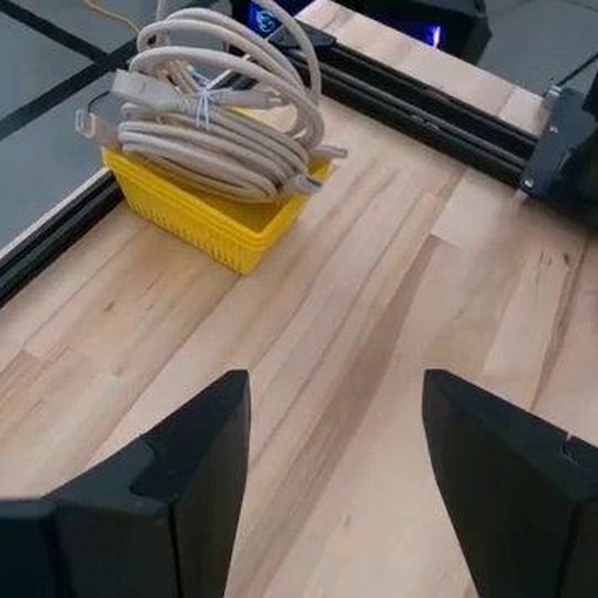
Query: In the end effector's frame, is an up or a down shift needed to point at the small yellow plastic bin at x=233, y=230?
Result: Down
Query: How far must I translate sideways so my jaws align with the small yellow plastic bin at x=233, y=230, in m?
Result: 0.055 m to the left
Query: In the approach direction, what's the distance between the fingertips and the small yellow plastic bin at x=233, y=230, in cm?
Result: About 30.3 cm
